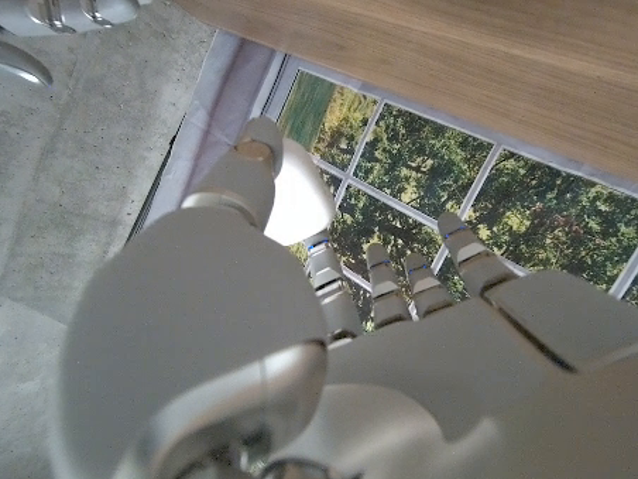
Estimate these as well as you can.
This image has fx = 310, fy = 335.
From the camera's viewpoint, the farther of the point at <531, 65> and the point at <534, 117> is the point at <534, 117>.
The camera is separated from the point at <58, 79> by 68 centimeters.
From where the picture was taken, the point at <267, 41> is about 63 centimeters away.
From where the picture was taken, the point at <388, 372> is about 6 centimeters away.
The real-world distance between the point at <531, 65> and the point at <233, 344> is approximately 33 centimeters.
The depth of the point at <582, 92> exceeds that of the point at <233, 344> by 21 centimeters.
